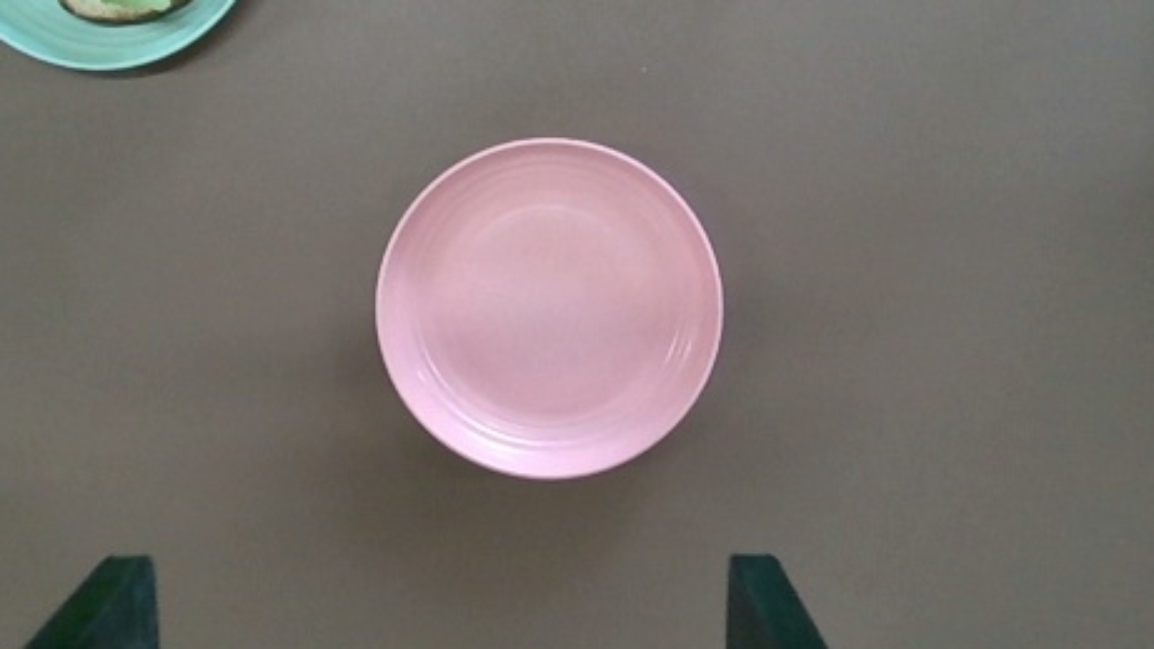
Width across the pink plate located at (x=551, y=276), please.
Approx. 7.6 inches.
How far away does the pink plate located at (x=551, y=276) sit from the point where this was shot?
Approx. 22.5 inches.
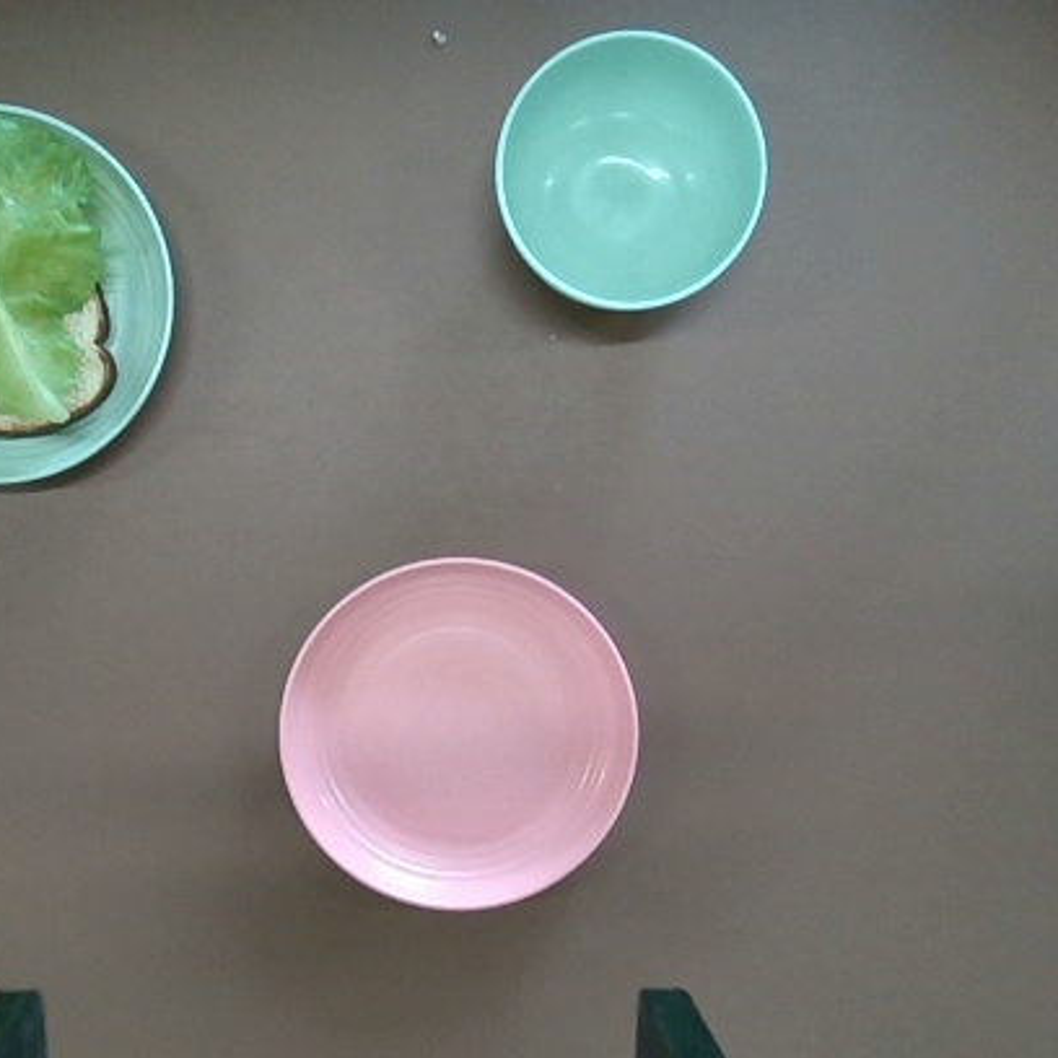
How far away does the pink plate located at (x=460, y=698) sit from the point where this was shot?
Approx. 22.5 inches.
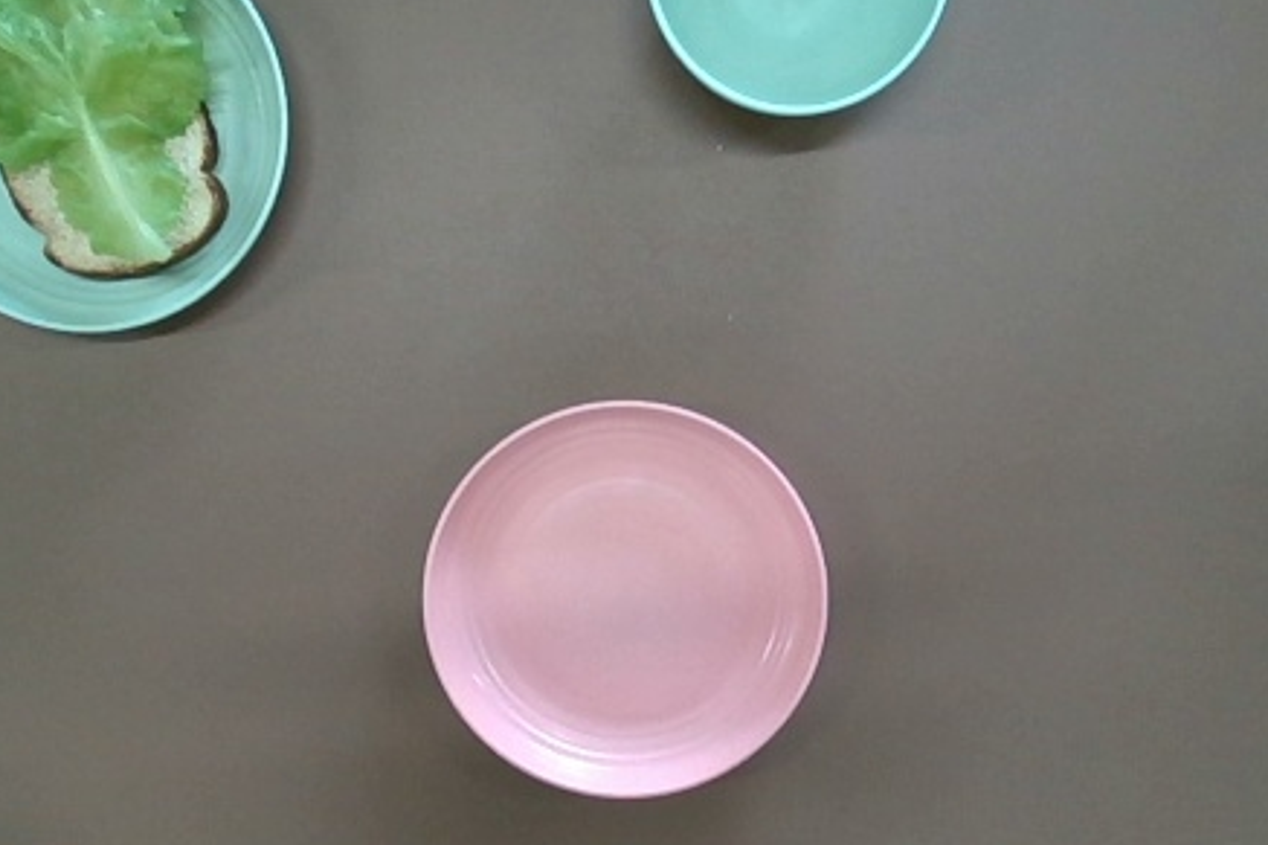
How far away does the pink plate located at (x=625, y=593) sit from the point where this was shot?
Approx. 22.4 inches.
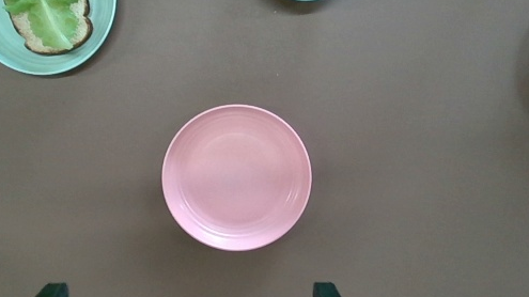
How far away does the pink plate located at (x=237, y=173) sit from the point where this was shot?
Approx. 22.4 inches.
